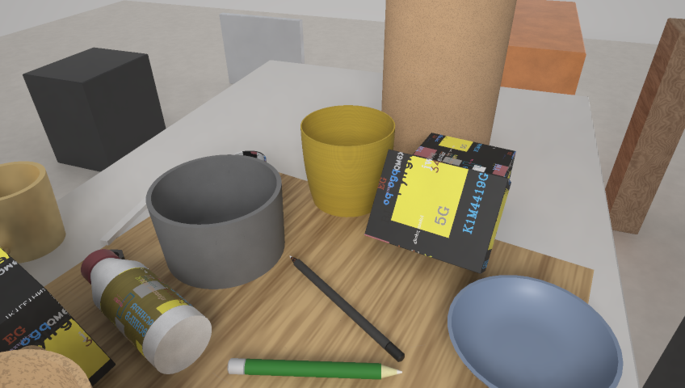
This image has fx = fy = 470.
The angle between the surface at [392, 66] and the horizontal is 90°.
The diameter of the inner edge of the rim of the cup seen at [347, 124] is 9.4 cm.
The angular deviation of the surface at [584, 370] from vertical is 59°.
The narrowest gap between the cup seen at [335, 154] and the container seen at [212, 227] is 4.0 cm.
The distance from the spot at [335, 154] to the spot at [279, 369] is 20.0 cm.
